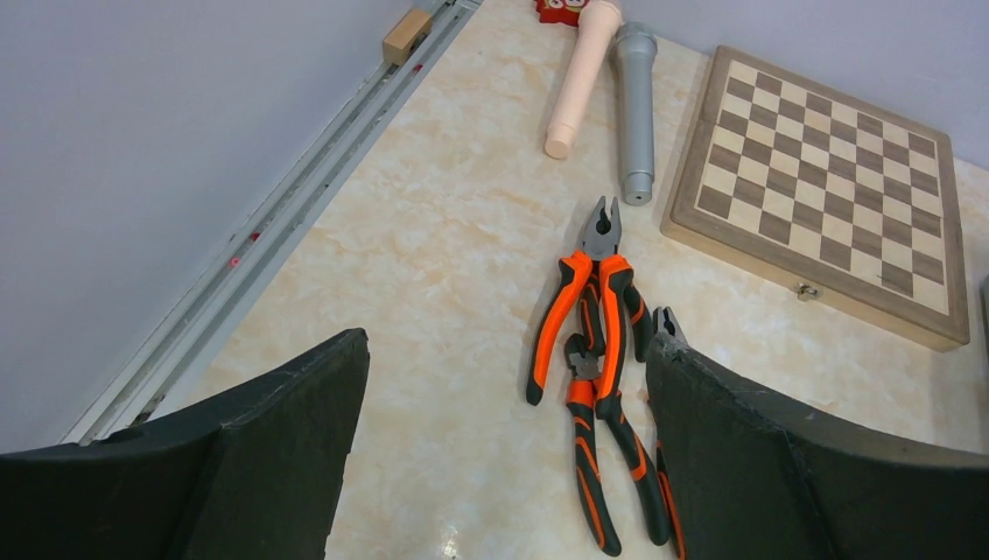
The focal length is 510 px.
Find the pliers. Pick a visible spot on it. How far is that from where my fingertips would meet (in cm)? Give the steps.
Where the fingertips would meet: at (502, 345), depth ~ 14.9 cm
Pliers: at (595, 268), depth ~ 41.9 cm
Forward = object depth - fingertip depth = 41.9 - 14.9 = 27.0 cm
Right of the fingertips ~ 7.7 cm
Down from the fingertips ~ -2.9 cm
Straight-line distance = sqrt(forward**2 + right**2 + down**2) = sqrt(27.0**2 + 7.7**2 + (-2.9)**2) = 28.2 cm
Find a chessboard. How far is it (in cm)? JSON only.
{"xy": [815, 197], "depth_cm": 50.1}
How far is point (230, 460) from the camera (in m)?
0.075
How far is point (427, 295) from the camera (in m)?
0.414
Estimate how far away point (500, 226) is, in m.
0.457
